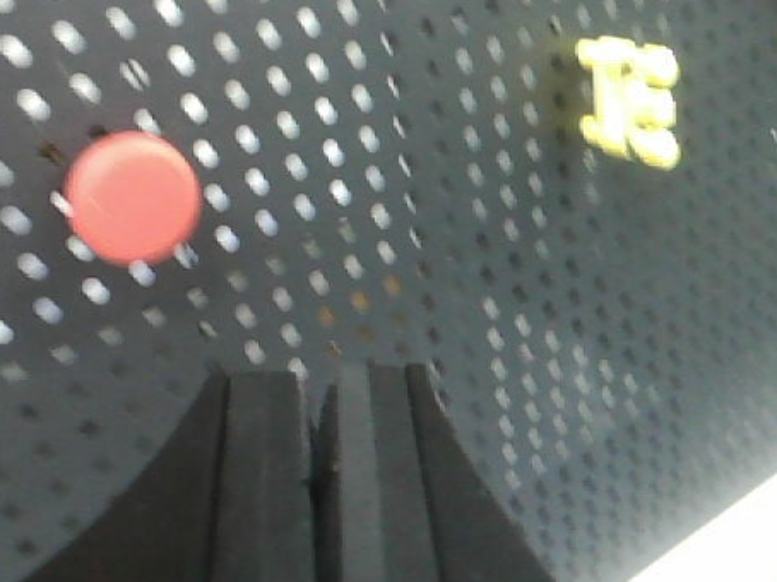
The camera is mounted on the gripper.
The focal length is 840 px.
Input: For the red button seen at x=134, y=189, is its width over 0.76 inches? Format: JSON
Output: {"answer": true}
Input: How far does the camera sit from the red button seen at x=134, y=189, in inches? Format: JSON
Output: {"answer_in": 9.9}
